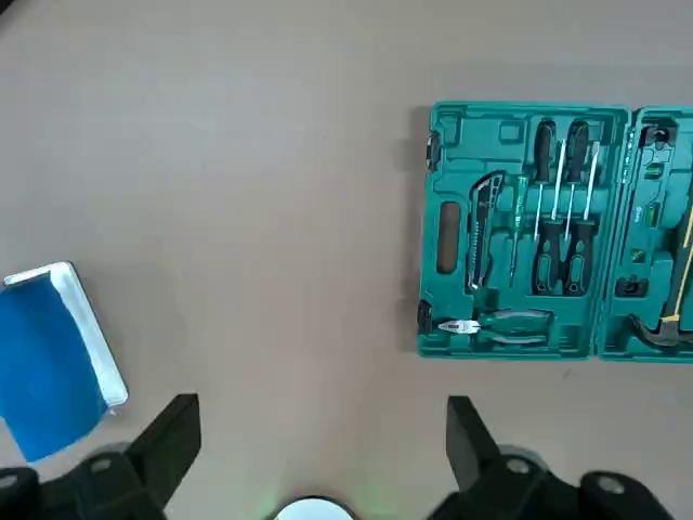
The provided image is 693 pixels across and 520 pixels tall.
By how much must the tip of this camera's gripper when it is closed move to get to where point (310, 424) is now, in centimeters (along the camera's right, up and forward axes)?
(-5.3, -20.4, 52.0)

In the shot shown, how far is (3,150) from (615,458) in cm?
103.8

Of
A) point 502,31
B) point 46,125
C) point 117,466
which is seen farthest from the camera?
point 46,125

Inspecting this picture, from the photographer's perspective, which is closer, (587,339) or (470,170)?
(470,170)

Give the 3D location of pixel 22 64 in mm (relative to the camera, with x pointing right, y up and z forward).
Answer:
(-435, 269, 557)

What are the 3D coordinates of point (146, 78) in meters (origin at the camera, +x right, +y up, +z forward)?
(-0.270, 0.251, 0.558)

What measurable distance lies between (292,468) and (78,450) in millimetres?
360

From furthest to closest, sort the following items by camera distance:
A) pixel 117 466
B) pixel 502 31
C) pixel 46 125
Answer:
1. pixel 46 125
2. pixel 502 31
3. pixel 117 466

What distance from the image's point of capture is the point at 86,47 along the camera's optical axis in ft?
1.80

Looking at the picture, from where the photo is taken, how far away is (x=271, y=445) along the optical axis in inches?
27.02

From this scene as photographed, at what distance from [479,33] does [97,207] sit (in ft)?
1.88

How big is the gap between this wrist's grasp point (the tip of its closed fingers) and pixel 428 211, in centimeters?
44.4

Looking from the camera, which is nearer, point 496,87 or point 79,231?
point 496,87

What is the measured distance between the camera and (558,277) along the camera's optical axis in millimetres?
585

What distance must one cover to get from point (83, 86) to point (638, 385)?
917 mm

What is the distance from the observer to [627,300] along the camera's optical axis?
589mm

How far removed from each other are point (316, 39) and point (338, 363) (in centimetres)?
45.8

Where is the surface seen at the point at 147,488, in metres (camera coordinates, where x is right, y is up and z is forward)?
(-0.052, -0.057, 0.107)

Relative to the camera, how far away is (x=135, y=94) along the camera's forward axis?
56.3 centimetres

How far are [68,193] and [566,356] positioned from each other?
0.76 metres

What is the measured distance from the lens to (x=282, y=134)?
1.875 feet

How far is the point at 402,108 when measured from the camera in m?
0.56

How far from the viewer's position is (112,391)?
2.141 ft

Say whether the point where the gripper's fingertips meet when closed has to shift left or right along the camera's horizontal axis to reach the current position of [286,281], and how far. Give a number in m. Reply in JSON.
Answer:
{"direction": "left", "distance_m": 0.083}

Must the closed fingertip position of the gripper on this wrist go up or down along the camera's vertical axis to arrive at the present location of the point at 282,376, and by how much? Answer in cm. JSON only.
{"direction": "down", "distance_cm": 12.2}

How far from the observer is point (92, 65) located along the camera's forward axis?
0.56 meters

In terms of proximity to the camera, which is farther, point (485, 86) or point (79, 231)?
point (79, 231)
